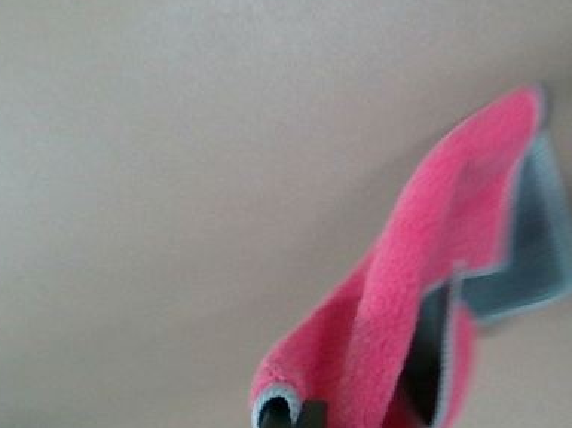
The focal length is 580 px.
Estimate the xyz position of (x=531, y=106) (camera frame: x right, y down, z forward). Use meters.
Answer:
(0.125, -0.055, 0.285)

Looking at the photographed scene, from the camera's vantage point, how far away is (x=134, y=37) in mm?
347

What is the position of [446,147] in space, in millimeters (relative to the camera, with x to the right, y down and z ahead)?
(76, -31, 268)

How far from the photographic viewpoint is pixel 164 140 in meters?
0.36

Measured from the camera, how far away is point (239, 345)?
402 millimetres

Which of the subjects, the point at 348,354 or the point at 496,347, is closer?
the point at 348,354

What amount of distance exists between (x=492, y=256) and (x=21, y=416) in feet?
1.39

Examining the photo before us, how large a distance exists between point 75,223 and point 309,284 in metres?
0.17

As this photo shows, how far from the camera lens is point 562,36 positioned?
10.74 inches

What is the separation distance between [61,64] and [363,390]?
0.980 feet

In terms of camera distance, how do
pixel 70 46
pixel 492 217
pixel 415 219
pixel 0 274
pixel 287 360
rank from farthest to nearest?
1. pixel 0 274
2. pixel 70 46
3. pixel 492 217
4. pixel 415 219
5. pixel 287 360

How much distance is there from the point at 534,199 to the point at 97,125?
26.8cm

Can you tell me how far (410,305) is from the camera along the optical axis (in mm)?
184

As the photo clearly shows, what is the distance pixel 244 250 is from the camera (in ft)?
1.23

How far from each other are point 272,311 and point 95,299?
13.6cm

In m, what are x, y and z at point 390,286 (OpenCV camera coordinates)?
(0.034, 0.024, 0.186)

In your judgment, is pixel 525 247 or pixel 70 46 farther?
pixel 70 46

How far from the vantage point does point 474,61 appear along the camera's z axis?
0.29 metres

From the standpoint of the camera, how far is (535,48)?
279mm

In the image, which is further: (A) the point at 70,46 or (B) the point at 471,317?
(A) the point at 70,46

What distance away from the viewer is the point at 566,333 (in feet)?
1.06

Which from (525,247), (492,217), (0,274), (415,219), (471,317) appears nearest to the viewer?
(415,219)

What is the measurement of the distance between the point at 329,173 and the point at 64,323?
0.803 ft
